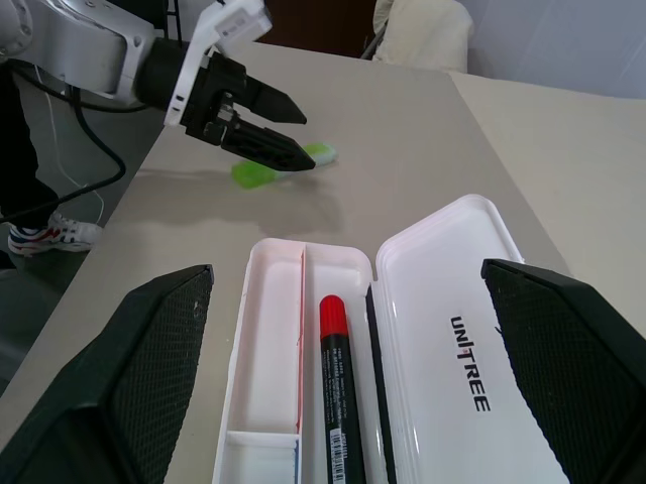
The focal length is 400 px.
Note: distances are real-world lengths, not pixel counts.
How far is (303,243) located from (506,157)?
13.41 inches

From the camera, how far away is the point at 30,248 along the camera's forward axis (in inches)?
45.03

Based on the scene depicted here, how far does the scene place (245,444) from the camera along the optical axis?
210mm

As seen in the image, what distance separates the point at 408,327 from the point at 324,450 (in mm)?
88

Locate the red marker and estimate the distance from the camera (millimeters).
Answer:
(338, 393), 215 millimeters

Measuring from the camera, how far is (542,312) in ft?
0.256

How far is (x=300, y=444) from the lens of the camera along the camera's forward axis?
0.659 feet

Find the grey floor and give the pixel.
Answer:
(61,292)

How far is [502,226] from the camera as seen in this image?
0.237 metres

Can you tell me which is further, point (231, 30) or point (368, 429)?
point (231, 30)

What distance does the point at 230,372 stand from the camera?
22.7 centimetres

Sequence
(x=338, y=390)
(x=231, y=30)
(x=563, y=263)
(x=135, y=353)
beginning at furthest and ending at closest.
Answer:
(x=563, y=263) > (x=231, y=30) > (x=338, y=390) > (x=135, y=353)

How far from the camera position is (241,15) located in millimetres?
266

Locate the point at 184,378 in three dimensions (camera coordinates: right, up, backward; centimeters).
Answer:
(-2.7, -2.8, -8.0)

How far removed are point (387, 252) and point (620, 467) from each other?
0.237m

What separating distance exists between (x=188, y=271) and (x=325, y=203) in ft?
0.954

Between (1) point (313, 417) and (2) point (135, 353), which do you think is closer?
(2) point (135, 353)

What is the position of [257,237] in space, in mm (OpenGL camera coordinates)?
(-50, 2, -328)

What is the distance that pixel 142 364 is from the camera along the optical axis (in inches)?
2.51
